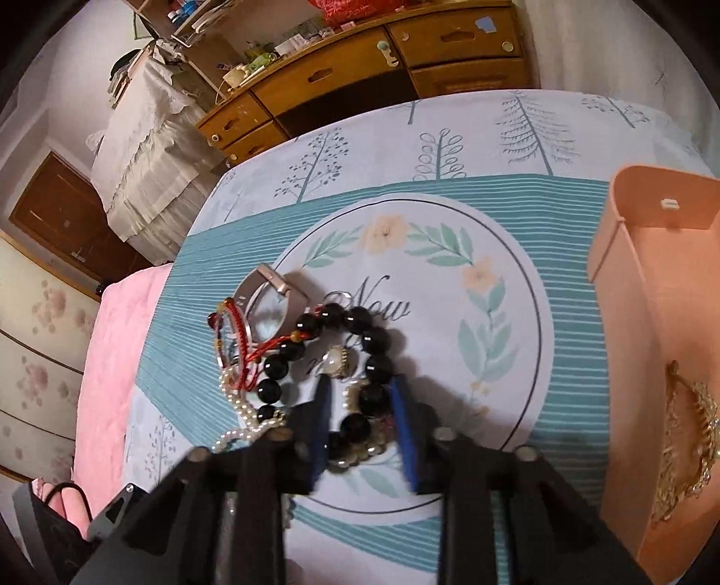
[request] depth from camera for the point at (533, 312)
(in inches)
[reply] 4.5in
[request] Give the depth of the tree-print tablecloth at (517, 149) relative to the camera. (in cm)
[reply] 15.3cm
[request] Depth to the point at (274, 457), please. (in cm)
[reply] 6.6cm
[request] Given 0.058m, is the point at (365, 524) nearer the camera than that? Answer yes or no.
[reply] no
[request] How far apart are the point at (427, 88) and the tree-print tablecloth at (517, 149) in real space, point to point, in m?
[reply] 0.675m
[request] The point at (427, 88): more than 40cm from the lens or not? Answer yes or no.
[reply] yes
